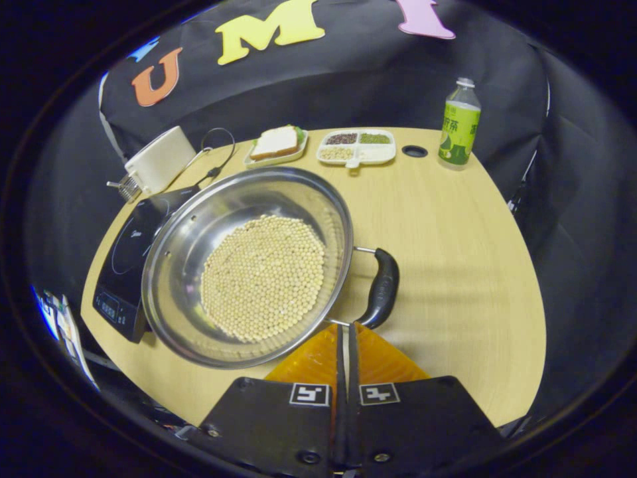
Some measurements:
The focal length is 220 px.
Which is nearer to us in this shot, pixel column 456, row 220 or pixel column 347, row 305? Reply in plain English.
Comparing how far pixel column 456, row 220 and pixel column 347, row 305 are from the camera, the nearer is pixel column 347, row 305.

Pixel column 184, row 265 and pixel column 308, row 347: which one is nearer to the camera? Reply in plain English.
Of pixel column 184, row 265 and pixel column 308, row 347, the lower depth value goes to pixel column 308, row 347.

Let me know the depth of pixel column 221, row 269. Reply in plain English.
Seen from the camera, pixel column 221, row 269 lies at a depth of 28.5 centimetres.

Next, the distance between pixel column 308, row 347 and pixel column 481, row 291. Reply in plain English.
Pixel column 308, row 347 and pixel column 481, row 291 are 21.6 centimetres apart.

